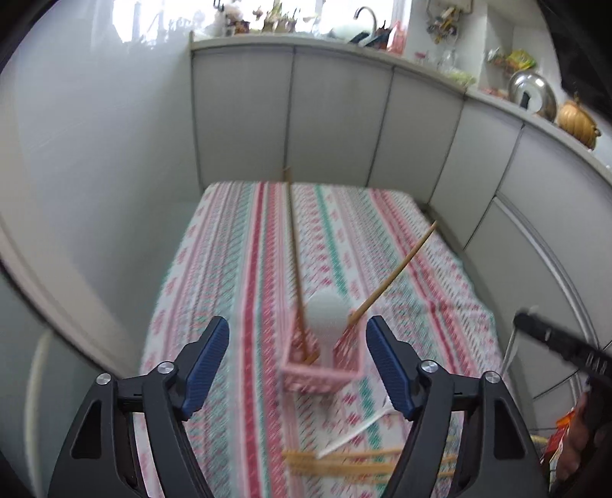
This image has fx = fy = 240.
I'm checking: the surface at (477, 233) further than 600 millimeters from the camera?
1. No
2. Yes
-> 2
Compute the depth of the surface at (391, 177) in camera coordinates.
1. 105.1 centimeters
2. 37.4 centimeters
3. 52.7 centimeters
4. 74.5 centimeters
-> 1
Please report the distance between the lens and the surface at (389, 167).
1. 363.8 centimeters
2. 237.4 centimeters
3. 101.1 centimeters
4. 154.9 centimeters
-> 3
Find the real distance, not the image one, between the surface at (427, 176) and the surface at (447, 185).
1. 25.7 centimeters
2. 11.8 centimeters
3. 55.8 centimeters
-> 2
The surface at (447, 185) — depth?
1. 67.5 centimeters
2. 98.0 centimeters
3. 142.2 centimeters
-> 2
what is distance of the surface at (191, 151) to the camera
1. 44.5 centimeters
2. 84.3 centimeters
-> 2
